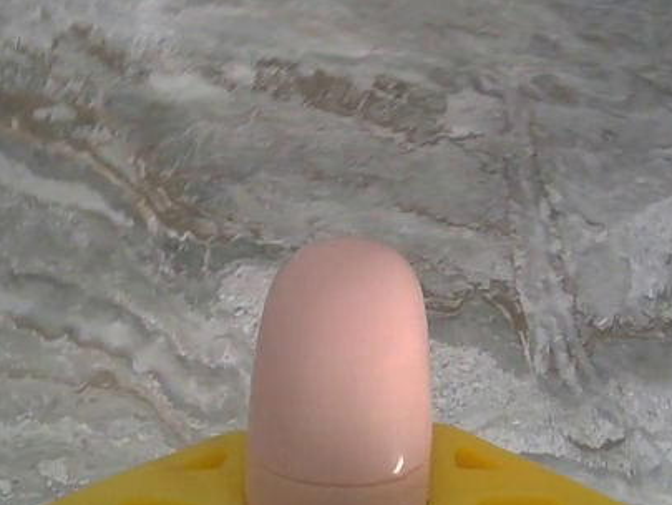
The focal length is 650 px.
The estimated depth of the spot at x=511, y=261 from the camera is 14.2in.
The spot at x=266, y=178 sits 12.1in from the camera.
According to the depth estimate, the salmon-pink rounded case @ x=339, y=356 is 2.6in from the camera.
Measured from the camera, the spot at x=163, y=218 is 10.8in away.
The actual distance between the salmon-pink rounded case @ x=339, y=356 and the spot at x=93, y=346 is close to 8.0in.
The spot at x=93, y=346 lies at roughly 9.6in from the camera.
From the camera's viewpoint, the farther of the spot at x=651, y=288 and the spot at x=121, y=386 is the spot at x=651, y=288.
